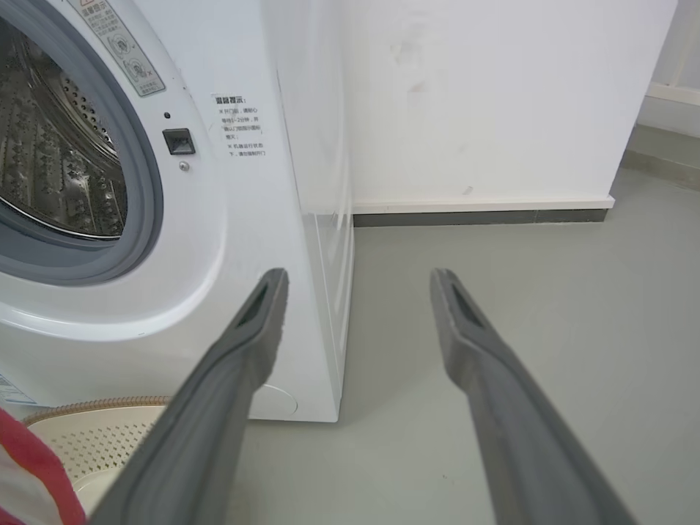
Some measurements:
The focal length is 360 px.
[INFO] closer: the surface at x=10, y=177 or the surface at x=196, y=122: The surface at x=196, y=122
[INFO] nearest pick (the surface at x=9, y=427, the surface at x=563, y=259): The surface at x=9, y=427
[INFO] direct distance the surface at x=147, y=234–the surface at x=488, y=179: 0.803 m
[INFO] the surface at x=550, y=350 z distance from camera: 0.675 m
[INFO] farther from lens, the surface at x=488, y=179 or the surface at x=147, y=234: The surface at x=488, y=179
